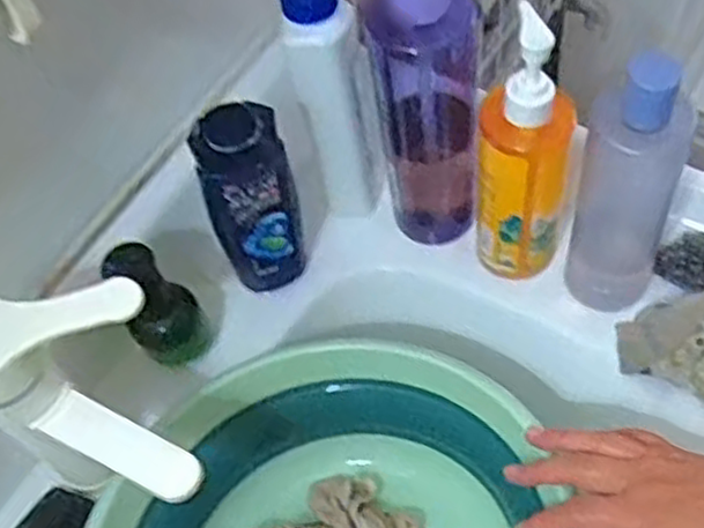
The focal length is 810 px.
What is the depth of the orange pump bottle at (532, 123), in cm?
55.3
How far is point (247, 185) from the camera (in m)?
0.549
